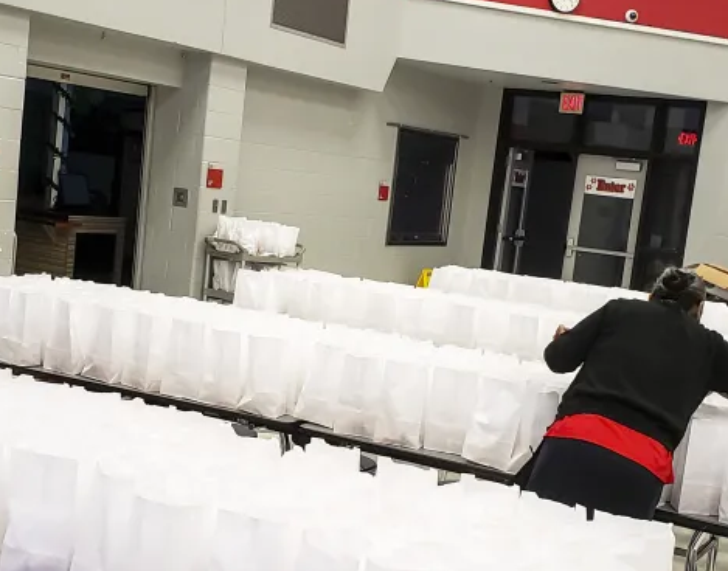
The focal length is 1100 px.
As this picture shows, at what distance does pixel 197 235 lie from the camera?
8387 millimetres

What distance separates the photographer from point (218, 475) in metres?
2.26

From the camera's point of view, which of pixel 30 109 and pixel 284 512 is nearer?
pixel 284 512

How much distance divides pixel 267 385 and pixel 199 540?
205 cm

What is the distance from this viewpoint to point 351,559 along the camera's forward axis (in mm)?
1847

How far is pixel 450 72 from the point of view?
11.1 metres

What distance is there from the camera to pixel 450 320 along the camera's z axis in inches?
218

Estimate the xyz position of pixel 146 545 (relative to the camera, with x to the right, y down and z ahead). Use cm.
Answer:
(-39, 47, 203)

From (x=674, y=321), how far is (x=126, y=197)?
19.6ft

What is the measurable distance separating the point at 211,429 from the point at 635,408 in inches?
52.7

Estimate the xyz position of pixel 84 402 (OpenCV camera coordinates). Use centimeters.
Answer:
(-71, 30, 287)

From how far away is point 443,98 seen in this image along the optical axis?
1151 cm

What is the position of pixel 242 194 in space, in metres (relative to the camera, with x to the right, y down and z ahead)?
(-0.98, -0.74, 9.06)

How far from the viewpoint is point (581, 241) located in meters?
11.8

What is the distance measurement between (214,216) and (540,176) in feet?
15.6

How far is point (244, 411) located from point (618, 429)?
55.9 inches

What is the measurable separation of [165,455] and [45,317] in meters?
2.22

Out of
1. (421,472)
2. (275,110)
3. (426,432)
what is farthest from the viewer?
(275,110)

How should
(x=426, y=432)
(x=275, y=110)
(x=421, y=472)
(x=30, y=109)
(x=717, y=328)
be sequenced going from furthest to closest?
(x=275, y=110) → (x=30, y=109) → (x=717, y=328) → (x=426, y=432) → (x=421, y=472)

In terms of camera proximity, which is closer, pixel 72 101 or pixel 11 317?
pixel 11 317

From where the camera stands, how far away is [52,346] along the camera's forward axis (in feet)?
14.6

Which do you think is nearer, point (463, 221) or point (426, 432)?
point (426, 432)

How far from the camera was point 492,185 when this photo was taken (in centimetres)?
1217
